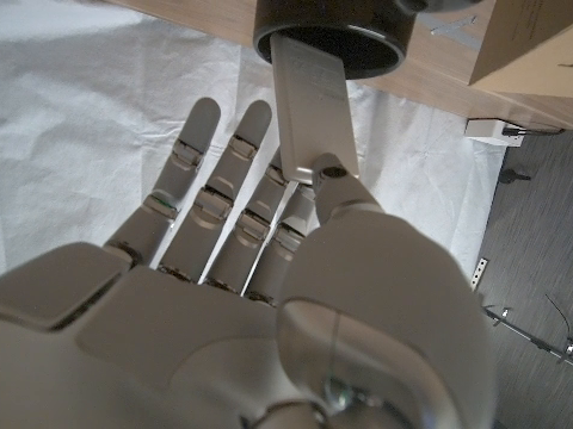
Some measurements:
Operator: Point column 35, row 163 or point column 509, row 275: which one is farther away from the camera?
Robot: Point column 509, row 275.
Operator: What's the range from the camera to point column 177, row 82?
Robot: Approx. 0.461 m.
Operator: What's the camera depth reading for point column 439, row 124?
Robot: Approx. 0.796 m.
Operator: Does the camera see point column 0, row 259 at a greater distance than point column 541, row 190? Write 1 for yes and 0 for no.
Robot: 0
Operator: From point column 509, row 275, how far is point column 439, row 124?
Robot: Approx. 1.613 m.
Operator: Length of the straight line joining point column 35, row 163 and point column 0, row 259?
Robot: Approx. 0.166 m.
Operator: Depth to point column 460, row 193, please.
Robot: Approx. 0.912 m.
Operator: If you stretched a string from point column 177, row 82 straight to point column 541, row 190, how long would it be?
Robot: Approx. 2.192 m.
